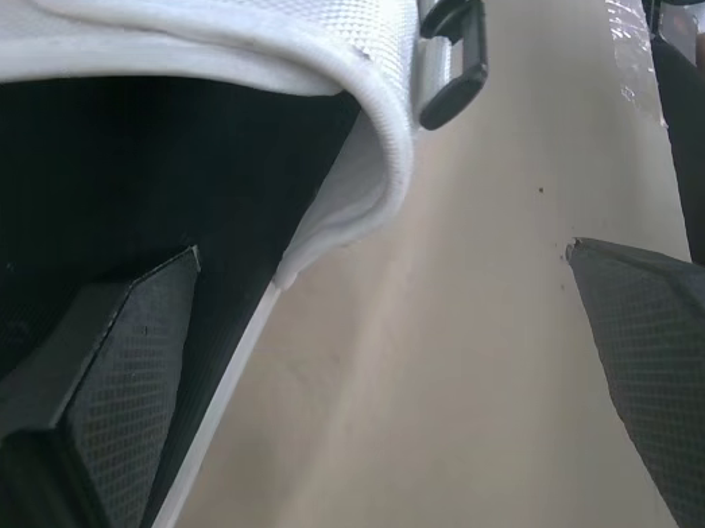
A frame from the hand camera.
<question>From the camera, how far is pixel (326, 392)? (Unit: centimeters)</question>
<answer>Around 13.3 centimeters.</answer>
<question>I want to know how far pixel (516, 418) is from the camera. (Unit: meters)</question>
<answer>Around 0.150 meters.</answer>
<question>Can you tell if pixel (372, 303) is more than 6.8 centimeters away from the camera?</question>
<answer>yes</answer>
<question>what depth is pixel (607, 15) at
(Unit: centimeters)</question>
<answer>Approximately 32.1 centimeters.</answer>
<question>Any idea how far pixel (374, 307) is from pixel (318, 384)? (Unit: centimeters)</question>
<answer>Best guess: 2.9 centimeters.</answer>
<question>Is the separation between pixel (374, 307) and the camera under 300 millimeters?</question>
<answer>yes</answer>
